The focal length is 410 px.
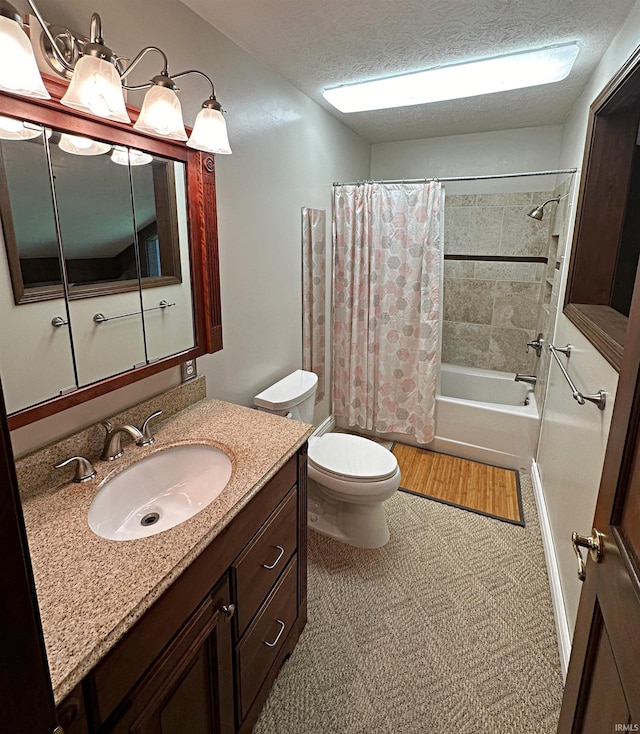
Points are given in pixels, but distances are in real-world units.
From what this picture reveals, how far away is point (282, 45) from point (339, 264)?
1.38 m

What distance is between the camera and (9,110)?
0.98 meters

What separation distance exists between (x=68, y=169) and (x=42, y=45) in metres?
0.29

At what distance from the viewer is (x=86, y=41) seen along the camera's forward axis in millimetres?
1104

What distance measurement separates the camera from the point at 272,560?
133 cm

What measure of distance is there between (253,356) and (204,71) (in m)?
1.23

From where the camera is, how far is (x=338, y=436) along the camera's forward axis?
237cm

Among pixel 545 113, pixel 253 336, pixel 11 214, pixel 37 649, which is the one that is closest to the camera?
pixel 37 649

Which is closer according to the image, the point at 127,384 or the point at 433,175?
the point at 127,384

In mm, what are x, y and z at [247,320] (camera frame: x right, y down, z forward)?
(-363, -233, 2078)

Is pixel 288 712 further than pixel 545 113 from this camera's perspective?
No

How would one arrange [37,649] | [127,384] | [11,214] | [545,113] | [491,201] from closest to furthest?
[37,649]
[11,214]
[127,384]
[545,113]
[491,201]

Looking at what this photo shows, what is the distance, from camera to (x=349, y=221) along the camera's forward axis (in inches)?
112

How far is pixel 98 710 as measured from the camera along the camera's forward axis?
734 millimetres

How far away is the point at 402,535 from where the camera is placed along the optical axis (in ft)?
7.38

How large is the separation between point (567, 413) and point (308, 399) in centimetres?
127

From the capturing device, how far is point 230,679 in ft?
3.79

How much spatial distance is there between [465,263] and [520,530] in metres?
2.11

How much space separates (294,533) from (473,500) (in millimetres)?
1486

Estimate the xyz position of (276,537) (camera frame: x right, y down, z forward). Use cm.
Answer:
(-14, 56, 135)

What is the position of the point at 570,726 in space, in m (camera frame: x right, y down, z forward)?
(0.57, 0.82, 0.94)

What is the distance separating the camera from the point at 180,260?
1.57 meters

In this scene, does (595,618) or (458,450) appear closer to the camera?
(595,618)
